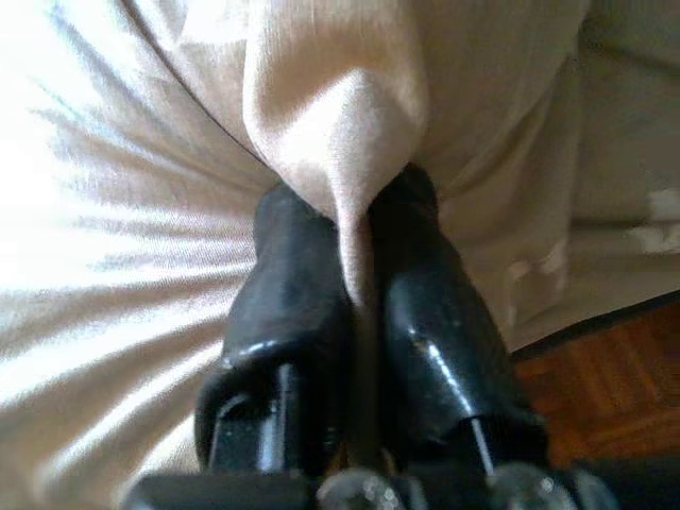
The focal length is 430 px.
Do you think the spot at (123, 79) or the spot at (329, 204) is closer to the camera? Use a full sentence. Depth-wise, of the spot at (123, 79) and the spot at (329, 204), the nearer is the spot at (329, 204).
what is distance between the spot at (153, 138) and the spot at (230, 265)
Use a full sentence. Taking depth into account, the spot at (153, 138) and the spot at (230, 265) are 3.3 centimeters apart.
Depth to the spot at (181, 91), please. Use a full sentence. From the lens, the spot at (181, 91) is about 8.9 centimeters away.
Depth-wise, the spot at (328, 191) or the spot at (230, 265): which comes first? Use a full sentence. The nearer to the camera, of the spot at (328, 191) and the spot at (230, 265), is the spot at (328, 191).
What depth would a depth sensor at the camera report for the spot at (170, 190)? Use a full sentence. Looking through the camera, the spot at (170, 190) is about 9.4 centimeters away.
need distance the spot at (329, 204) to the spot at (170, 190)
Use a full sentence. The distance of the spot at (329, 204) from the spot at (170, 190) is about 4.8 centimeters.
